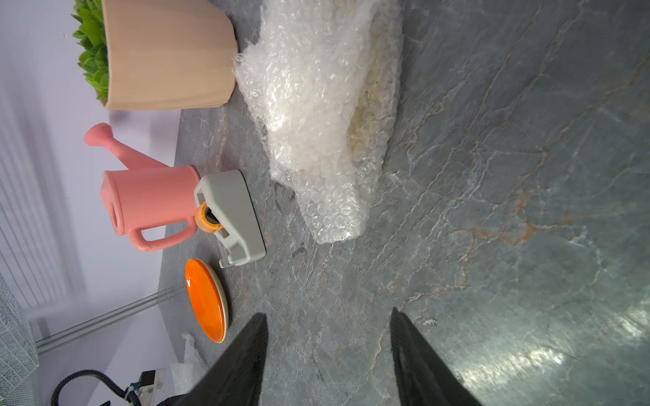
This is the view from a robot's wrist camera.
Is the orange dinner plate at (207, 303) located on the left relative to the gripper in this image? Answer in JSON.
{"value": true}

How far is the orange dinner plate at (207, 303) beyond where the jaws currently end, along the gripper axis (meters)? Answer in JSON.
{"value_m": 0.247}

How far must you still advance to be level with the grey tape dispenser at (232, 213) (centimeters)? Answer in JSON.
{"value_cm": 18.1}

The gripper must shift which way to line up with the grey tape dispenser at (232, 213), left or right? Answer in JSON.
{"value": "left"}

